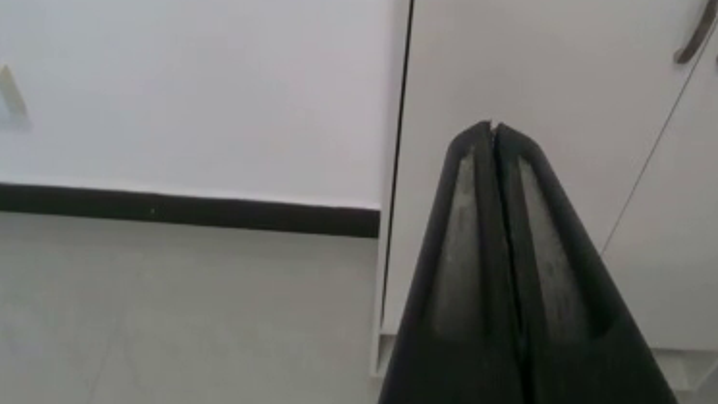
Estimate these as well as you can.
Relative to the camera, the surface at (33, 188) sits at a depth of 107.5 cm.
From the camera's viewpoint, the closer of the handles at (709, 16) and the surface at (33, 335) is the handles at (709, 16).
Comparing how far the surface at (122, 45) and the surface at (282, 300) are from the camera, the nearer is the surface at (122, 45).
The scene depth at the surface at (193, 258) is 107.1 cm.
Of the surface at (711, 383) and the surface at (686, 321), nearest the camera position is the surface at (686, 321).
